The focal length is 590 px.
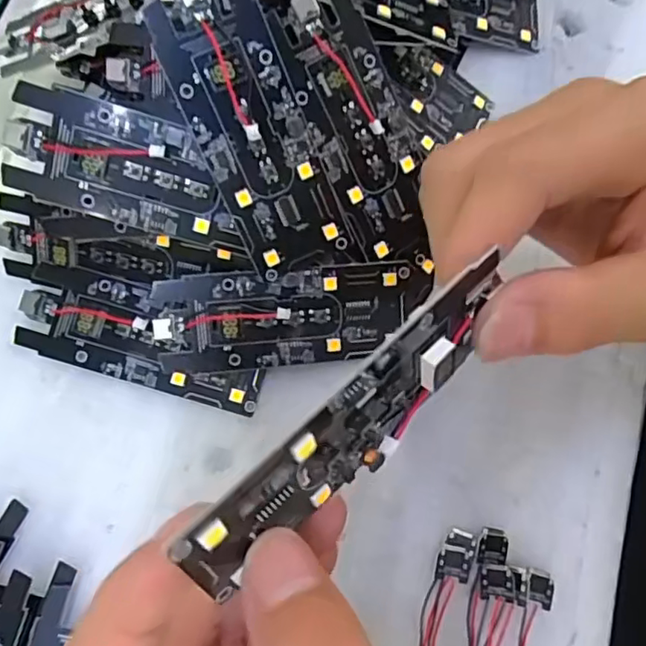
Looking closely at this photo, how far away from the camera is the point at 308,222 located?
0.222m

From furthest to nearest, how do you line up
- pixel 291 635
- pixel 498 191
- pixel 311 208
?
pixel 311 208 → pixel 498 191 → pixel 291 635

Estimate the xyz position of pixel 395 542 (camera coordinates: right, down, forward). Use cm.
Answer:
(2.8, 8.3, 22.0)

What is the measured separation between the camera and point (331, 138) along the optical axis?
21.7 centimetres

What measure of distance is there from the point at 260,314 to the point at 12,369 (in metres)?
0.101

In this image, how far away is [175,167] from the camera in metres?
0.211

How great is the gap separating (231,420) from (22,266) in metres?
0.107

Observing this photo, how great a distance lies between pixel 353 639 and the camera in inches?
4.53

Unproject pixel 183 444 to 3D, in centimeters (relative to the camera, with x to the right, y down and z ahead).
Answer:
(-5.5, 4.8, 23.2)

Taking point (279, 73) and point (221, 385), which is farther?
point (221, 385)

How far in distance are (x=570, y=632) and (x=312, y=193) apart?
0.188m

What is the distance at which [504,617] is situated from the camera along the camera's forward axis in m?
0.215

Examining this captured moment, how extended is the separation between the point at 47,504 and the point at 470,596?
6.39 inches

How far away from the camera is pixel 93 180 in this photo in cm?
20.8

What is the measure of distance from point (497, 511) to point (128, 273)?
0.567 feet

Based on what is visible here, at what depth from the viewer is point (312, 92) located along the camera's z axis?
21.2cm

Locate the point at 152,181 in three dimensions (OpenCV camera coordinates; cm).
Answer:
(-6.0, -5.0, 21.1)

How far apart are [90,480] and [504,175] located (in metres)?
0.185

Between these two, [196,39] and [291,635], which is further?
[196,39]

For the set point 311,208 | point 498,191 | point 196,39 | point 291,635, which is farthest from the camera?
point 311,208

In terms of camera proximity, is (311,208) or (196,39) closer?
(196,39)

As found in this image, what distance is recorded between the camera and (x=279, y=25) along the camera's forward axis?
0.204 metres

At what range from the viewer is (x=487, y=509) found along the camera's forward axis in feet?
0.733
